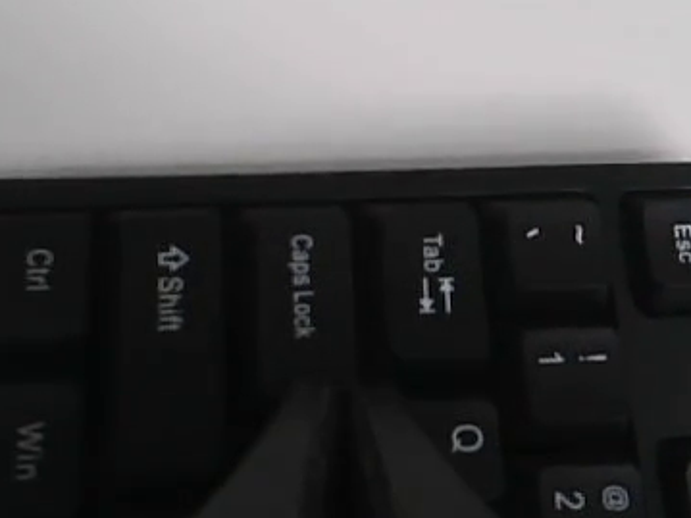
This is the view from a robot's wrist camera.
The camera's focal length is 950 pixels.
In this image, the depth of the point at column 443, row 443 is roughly 13.2 centimeters.
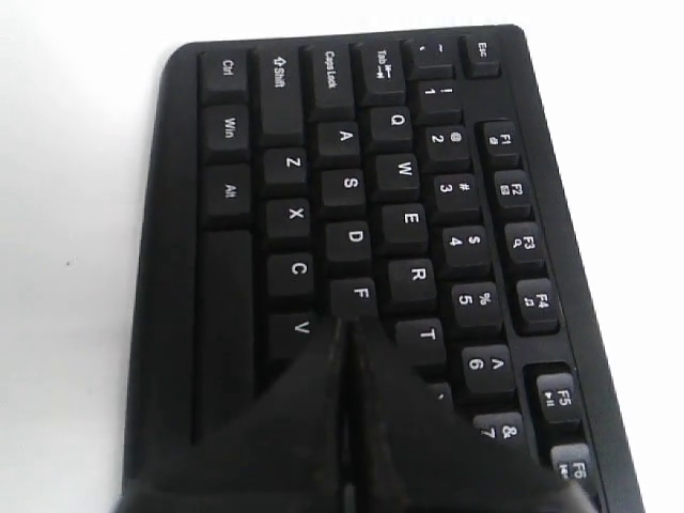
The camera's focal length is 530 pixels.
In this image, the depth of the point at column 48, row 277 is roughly 18.3 centimeters.
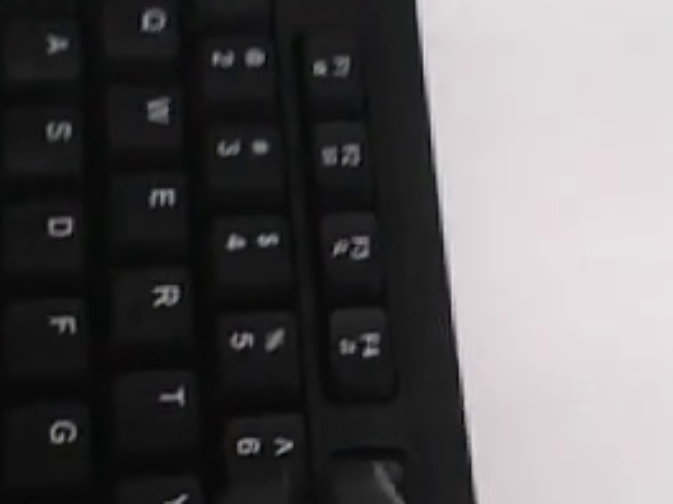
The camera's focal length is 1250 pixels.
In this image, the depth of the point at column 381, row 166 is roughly 24.8 centimeters.
